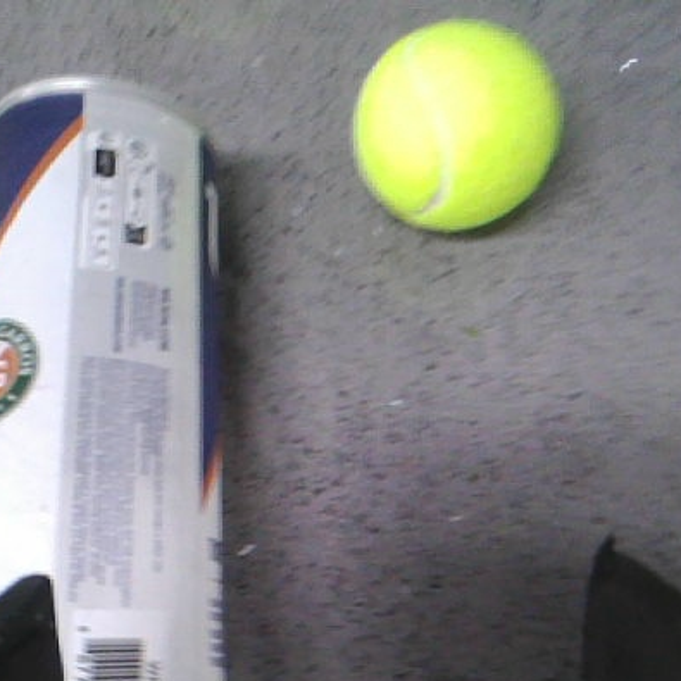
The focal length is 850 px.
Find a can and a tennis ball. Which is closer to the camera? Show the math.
Can: at (88, 464), depth ≈ 21.9 cm
Tennis ball: at (456, 137), depth ≈ 26.2 cm
Depths: 21.9 < 26.2
Answer: can
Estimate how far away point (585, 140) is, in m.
0.322
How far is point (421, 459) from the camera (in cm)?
28.5
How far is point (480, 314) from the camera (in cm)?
30.1
